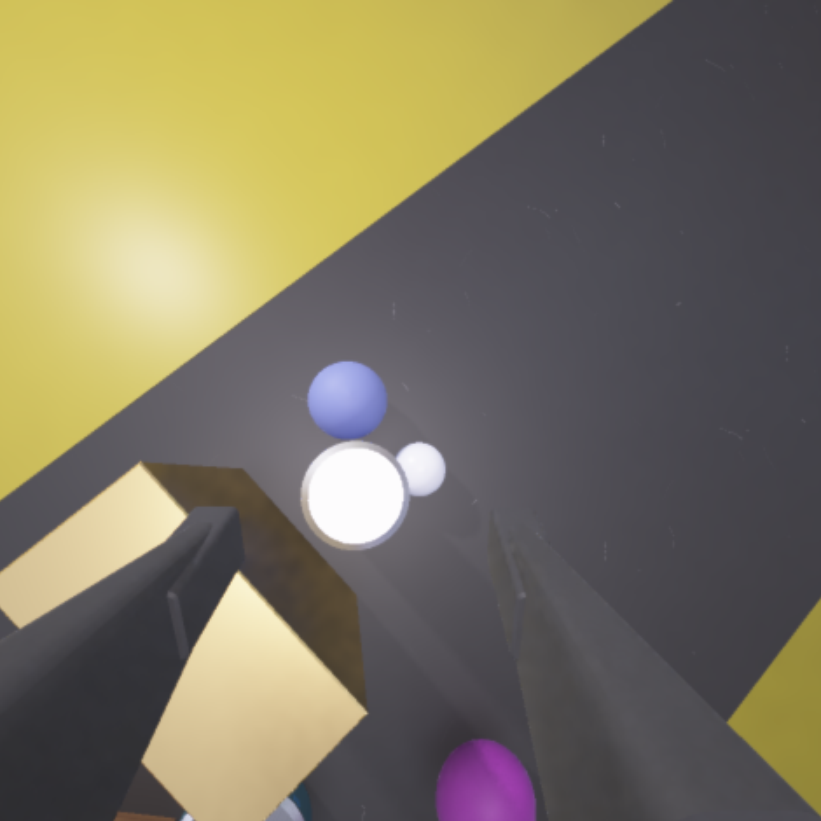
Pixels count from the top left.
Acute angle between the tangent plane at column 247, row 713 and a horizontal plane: 0 deg
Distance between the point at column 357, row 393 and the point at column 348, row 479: 96 millimetres
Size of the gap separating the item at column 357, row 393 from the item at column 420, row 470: 25 millimetres
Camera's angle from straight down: 12 deg
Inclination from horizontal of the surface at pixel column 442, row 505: 0 deg
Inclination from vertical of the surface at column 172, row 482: 1 deg
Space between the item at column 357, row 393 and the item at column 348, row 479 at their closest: 9 millimetres
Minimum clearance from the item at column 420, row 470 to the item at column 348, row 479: 5 millimetres
